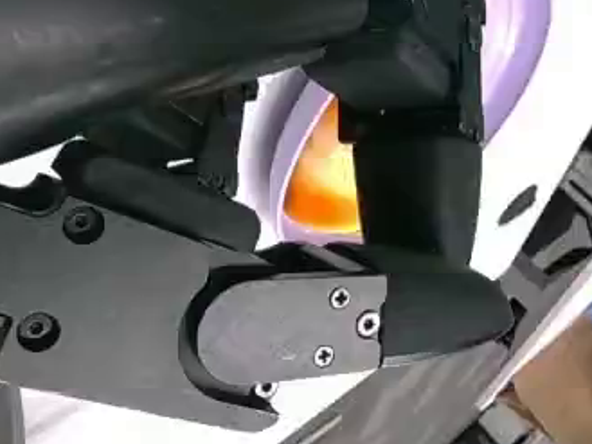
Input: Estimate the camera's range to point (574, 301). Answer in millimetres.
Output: It's roughly 1143 millimetres from the lens.
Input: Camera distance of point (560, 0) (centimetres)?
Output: The depth is 44 centimetres.
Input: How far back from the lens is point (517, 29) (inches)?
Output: Around 15 inches.
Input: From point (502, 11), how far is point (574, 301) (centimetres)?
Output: The distance is about 88 centimetres.
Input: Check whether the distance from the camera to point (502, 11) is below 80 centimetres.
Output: yes
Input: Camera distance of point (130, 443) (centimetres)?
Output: Depth: 49 centimetres.
